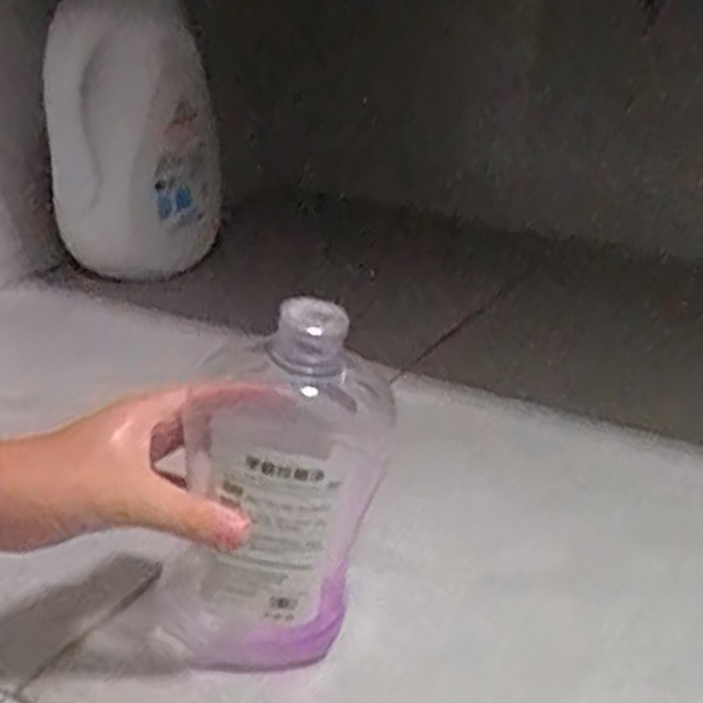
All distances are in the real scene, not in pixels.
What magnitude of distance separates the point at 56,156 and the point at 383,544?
0.512m

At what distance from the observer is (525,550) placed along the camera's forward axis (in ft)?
1.842

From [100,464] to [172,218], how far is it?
0.548 m

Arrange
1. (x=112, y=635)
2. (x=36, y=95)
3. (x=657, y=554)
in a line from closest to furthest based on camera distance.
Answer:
(x=112, y=635), (x=657, y=554), (x=36, y=95)

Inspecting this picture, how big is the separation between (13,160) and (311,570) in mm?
572

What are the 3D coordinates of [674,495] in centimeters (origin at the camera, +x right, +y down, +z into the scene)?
(20.4, 9.1, 60.9)

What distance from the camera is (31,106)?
0.858 metres

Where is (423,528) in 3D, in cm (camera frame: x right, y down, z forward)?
(4.1, 10.2, 56.2)

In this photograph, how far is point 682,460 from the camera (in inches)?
25.19

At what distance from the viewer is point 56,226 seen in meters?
0.882

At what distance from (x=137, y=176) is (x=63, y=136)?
7.0 cm

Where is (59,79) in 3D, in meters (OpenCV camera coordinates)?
(-0.250, -0.233, 0.860)

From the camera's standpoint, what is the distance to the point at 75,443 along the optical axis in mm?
400

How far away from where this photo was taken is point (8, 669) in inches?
18.09

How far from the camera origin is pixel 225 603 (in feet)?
1.399

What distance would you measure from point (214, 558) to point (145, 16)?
0.596 m

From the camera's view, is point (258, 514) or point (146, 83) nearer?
point (258, 514)

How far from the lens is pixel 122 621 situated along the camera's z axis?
0.486 m

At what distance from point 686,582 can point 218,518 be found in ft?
0.945

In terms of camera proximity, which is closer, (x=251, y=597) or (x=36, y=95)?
(x=251, y=597)

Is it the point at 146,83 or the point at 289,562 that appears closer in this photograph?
the point at 289,562

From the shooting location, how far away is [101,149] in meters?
0.879

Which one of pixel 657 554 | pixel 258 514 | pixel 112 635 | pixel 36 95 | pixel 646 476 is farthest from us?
pixel 36 95
